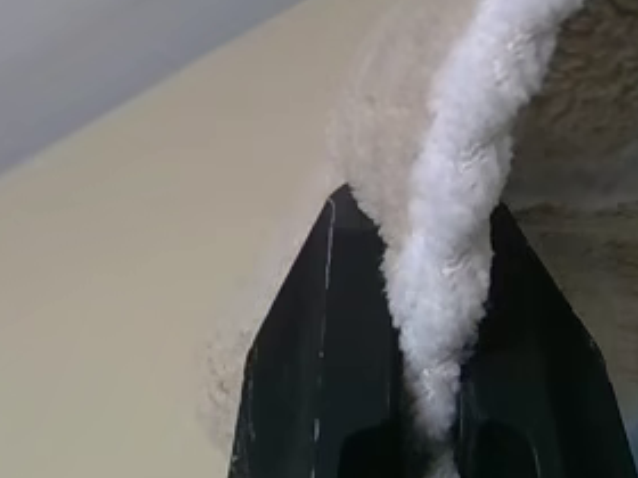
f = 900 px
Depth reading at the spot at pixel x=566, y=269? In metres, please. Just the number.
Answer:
0.138
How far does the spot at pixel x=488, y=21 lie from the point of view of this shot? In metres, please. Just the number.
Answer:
0.089
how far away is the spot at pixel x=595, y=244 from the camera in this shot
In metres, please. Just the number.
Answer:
0.137
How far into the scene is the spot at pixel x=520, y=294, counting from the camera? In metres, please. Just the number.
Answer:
0.097
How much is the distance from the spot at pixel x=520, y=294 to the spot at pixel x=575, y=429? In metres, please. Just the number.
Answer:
0.019
